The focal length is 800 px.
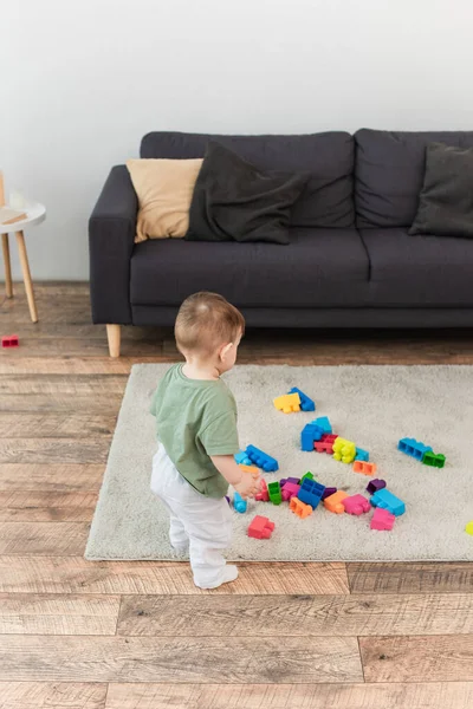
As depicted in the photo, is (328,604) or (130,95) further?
(130,95)

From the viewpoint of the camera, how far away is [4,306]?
415 centimetres

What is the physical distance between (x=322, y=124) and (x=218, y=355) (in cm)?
253

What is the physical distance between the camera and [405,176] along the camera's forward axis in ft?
12.7

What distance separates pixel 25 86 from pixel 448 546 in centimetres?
308

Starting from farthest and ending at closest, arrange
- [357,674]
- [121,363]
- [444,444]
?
[121,363] > [444,444] > [357,674]

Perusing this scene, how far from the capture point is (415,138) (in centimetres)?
392

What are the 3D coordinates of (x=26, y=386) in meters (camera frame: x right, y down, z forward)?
(-0.89, 0.14, 3.38)

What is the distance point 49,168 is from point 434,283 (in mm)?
2124

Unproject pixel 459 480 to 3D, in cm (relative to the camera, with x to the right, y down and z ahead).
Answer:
(78, 44, 280)

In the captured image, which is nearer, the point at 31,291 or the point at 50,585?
the point at 50,585

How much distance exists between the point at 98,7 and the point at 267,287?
170 cm

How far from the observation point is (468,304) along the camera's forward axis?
357 cm

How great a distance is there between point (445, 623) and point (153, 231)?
2.20 metres

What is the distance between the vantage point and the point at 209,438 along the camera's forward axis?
2.03 m

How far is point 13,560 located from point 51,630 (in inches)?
12.5

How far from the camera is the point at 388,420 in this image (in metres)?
3.15

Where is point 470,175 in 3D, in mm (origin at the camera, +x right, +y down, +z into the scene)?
(1080, -828, 3699)

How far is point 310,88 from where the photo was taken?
4.13m

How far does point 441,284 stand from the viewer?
11.5 feet

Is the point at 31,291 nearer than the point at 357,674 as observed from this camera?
No

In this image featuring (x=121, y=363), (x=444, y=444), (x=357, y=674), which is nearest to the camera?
(x=357, y=674)

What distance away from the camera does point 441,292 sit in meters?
3.53
